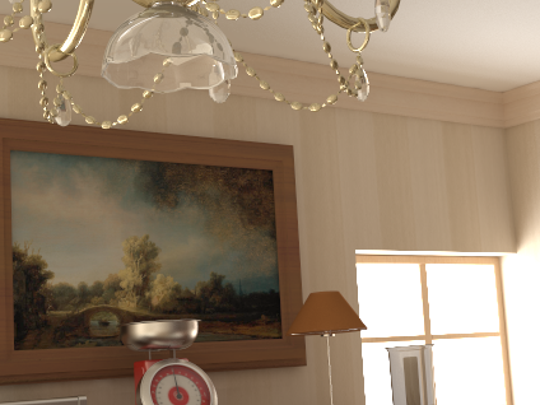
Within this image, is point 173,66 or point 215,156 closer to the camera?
point 173,66

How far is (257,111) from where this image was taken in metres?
3.54

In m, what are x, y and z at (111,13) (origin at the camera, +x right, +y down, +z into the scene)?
(-0.42, -0.51, 3.10)

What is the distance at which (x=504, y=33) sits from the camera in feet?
11.2

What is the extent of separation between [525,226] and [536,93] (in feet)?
1.60

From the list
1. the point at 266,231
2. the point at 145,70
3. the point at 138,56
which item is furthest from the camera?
the point at 266,231

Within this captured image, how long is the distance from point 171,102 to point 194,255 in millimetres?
455

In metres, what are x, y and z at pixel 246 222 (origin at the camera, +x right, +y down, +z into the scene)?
(-0.07, 0.06, 3.42)

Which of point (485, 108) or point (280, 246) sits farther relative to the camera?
point (485, 108)

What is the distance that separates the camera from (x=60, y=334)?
3.04 metres

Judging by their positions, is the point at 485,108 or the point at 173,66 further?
the point at 485,108

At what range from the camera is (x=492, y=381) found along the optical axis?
4177 millimetres

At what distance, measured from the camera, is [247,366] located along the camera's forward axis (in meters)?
3.33

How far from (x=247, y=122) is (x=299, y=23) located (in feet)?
1.35

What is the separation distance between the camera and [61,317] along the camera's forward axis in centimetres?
305

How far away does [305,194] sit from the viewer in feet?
11.8

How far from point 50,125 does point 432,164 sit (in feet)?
4.63

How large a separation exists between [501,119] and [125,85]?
340cm

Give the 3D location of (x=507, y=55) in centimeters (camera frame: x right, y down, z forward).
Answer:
(78, -48, 365)

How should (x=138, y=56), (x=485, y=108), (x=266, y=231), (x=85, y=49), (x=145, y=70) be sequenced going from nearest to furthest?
(x=138, y=56)
(x=145, y=70)
(x=85, y=49)
(x=266, y=231)
(x=485, y=108)

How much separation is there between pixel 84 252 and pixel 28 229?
16cm

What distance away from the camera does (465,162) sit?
402cm

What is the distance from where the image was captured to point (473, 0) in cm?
310
